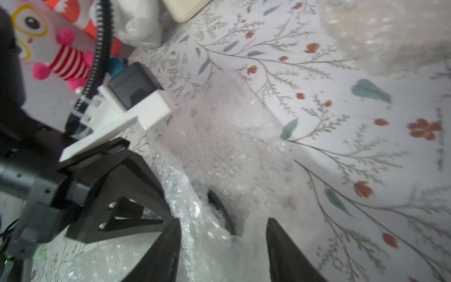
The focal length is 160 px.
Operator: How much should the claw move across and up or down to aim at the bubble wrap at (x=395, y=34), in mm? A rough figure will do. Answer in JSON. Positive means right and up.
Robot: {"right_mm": 132, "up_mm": 100}
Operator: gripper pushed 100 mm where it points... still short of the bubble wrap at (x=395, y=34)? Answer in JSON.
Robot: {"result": false}
